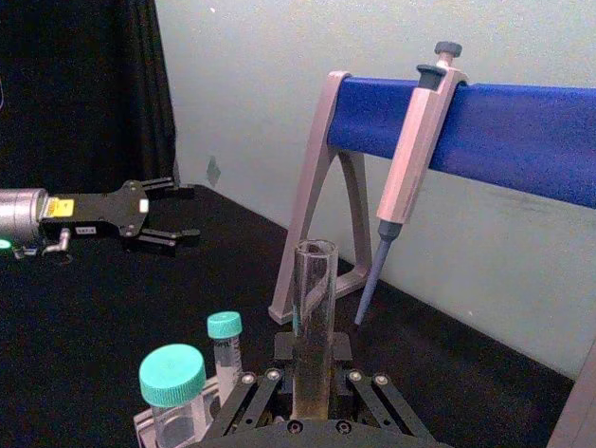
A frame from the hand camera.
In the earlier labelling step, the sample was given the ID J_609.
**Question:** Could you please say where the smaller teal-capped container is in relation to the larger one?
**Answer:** The smaller teal-capped container is next to the larger one, in the same rack.

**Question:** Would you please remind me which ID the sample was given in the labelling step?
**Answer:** J_609

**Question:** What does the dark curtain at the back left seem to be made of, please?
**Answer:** Fabric

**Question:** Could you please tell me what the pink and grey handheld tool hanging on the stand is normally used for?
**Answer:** Measuring and transferring small liquid volumes

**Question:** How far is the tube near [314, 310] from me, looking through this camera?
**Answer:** 13.4 cm.

